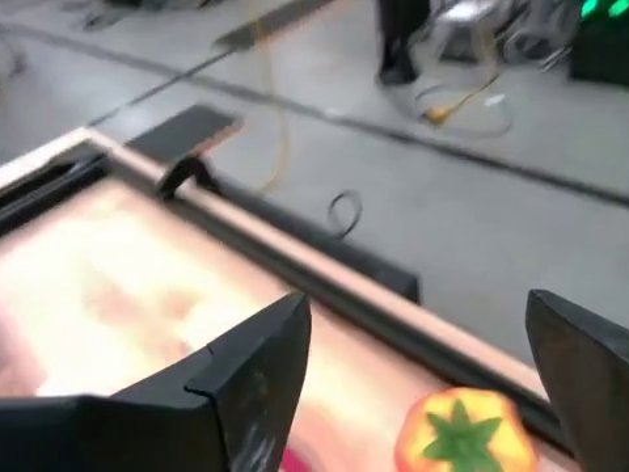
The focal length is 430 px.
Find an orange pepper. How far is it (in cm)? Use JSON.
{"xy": [463, 434], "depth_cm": 23.4}
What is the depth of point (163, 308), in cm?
39.8
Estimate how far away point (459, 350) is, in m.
0.322
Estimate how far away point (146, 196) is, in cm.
52.6
